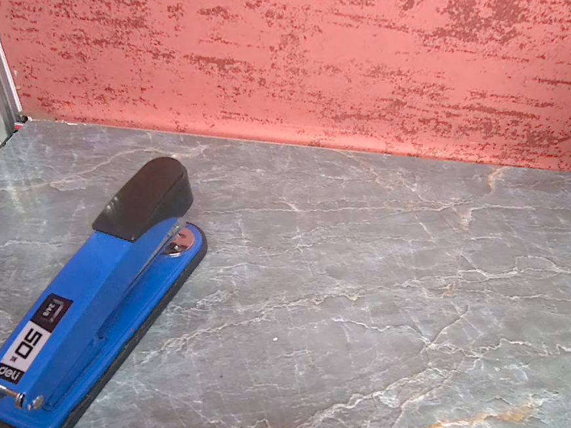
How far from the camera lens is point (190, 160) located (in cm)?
38.7

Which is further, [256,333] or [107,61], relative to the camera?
[107,61]

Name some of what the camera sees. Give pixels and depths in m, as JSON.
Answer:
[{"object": "blue stapler", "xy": [100, 302], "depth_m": 0.208}]

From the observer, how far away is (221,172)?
37.6 cm

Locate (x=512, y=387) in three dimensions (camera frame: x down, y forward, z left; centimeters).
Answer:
(9.0, 23.3, -12.5)

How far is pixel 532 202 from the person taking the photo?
0.381 metres

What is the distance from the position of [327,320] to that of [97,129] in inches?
11.12

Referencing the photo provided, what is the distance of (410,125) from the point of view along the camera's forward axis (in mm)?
444

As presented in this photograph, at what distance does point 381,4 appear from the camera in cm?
39.0

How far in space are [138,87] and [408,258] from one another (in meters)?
0.296

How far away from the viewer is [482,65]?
1.347 ft

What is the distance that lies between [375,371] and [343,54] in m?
0.277

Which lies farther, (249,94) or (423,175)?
(249,94)

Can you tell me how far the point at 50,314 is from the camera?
19.5 cm

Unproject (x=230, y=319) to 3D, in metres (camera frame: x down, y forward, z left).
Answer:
(0.059, 0.254, 0.032)

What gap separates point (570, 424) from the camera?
0.714 feet

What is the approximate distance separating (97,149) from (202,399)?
25.3 cm
